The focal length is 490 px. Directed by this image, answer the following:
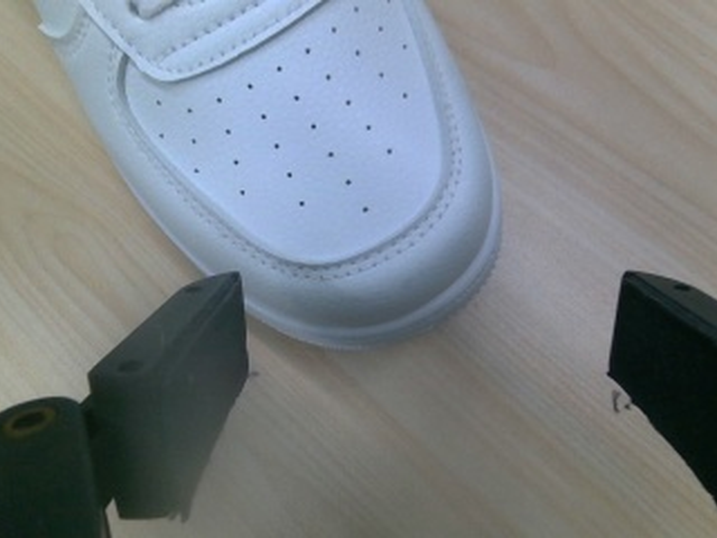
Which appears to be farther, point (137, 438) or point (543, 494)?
point (543, 494)

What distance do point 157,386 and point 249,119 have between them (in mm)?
68

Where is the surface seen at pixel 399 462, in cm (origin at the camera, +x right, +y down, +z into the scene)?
(1.4, 6.4, 16.0)

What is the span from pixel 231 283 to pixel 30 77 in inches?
6.21

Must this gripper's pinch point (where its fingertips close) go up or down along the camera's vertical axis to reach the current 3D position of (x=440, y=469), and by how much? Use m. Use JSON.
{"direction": "down", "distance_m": 0.059}

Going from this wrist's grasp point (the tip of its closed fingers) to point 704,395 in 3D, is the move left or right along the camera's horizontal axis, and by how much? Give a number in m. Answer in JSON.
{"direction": "right", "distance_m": 0.039}

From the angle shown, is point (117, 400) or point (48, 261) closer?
point (117, 400)

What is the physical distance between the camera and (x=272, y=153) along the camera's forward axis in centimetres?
11.2

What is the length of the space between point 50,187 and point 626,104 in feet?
0.693

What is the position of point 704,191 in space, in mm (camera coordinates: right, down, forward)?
(121, -27, 162)

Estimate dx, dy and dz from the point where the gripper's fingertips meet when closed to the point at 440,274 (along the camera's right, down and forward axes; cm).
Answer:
(0.5, -0.5, 0.4)

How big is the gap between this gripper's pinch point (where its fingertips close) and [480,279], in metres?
0.027

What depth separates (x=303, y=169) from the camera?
0.112 meters

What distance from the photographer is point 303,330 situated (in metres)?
0.131

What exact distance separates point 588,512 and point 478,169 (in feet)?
0.387

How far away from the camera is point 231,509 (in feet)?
0.533

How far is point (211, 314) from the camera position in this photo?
84 mm

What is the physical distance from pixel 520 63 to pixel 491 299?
0.087 m

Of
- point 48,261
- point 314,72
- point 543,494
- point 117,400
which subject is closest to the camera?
point 117,400

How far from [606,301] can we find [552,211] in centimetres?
3.5

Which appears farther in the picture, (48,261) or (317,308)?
(48,261)

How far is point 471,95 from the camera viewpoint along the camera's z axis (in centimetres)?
17.3

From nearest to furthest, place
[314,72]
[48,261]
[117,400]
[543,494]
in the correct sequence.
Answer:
1. [117,400]
2. [314,72]
3. [543,494]
4. [48,261]

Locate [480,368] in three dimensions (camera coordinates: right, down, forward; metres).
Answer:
(0.041, 0.033, 0.161)

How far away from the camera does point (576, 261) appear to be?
163 millimetres

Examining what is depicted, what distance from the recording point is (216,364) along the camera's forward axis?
8.6cm

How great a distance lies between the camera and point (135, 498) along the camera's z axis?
0.232 ft
